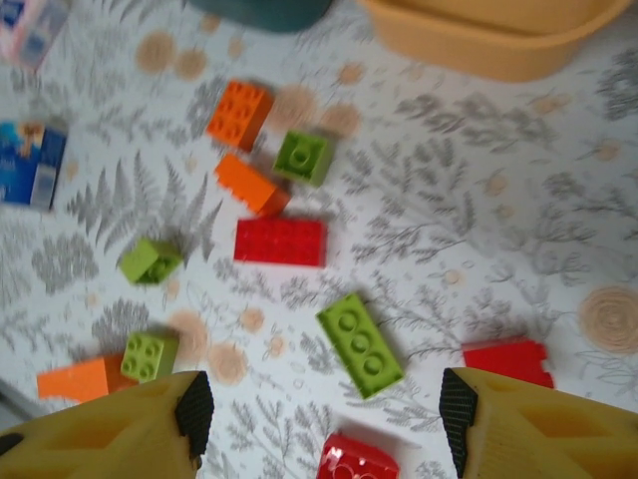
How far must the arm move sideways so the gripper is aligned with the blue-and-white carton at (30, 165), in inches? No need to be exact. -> 10 inches to the left
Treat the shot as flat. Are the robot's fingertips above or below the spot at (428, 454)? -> above
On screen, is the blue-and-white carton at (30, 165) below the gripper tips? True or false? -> false
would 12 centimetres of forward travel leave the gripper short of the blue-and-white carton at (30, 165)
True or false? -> true
